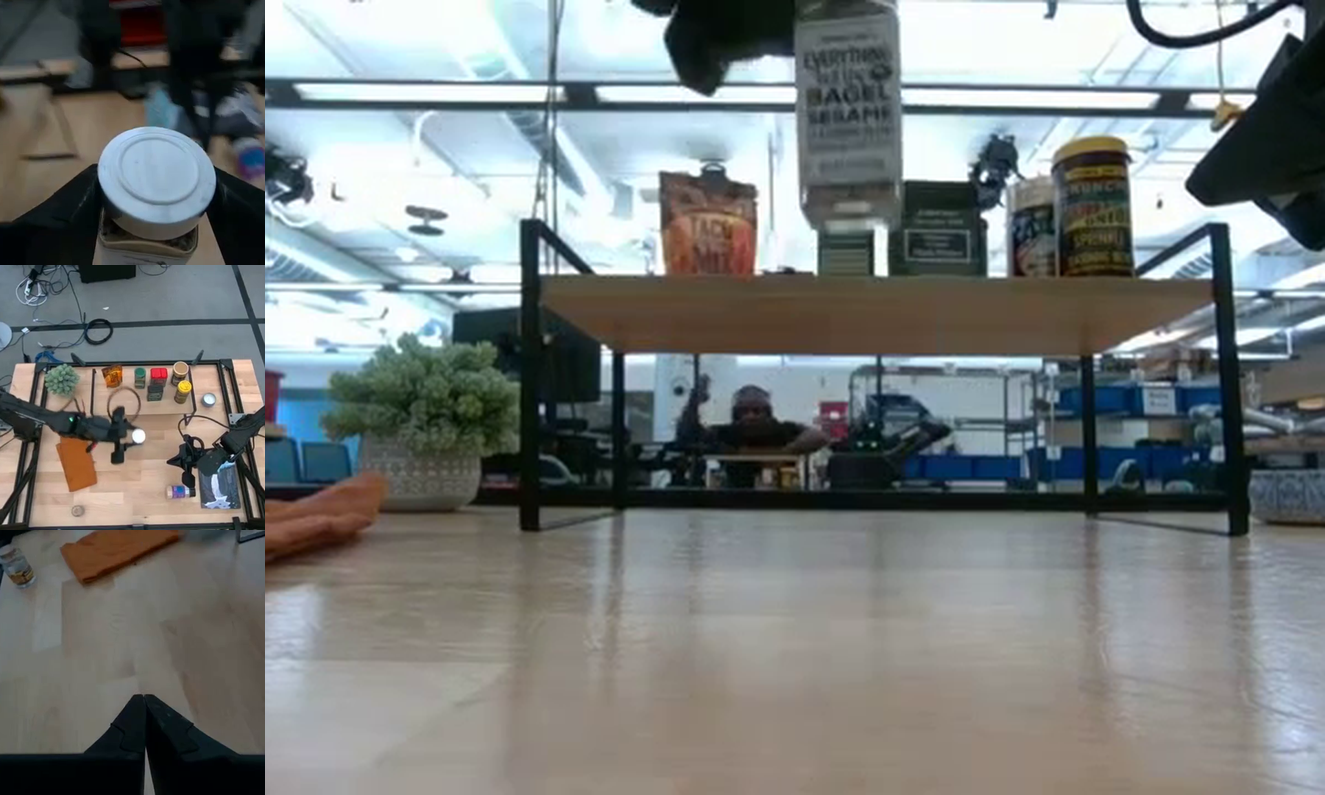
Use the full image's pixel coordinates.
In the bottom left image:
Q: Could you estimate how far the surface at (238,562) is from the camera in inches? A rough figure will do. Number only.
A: 13
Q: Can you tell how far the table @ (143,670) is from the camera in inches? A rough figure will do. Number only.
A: 10
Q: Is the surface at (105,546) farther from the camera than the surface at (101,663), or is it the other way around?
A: surface at (105,546)
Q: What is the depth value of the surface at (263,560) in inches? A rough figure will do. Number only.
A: 13
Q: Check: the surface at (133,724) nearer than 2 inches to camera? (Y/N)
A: N
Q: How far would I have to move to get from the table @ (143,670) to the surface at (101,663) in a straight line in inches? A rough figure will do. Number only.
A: 2
